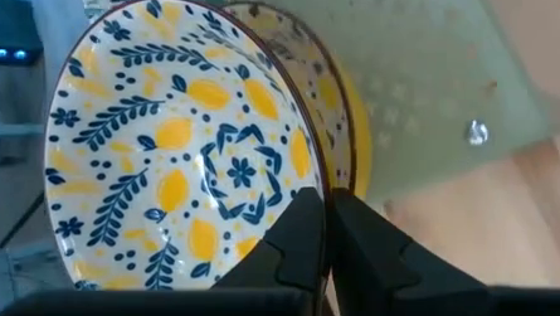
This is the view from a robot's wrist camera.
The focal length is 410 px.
**Question:** What's the range from the camera to pixel x=154, y=219? Reply in plain English.
**Answer:** That's 6.3 inches.

**Question:** What's the range from the camera to pixel x=442, y=190? Reply in plain English.
**Answer:** That's 11.8 inches.

**Question:** What's the range from the camera to pixel x=11, y=35? Reply in plain English.
**Answer:** That's 110.9 inches.

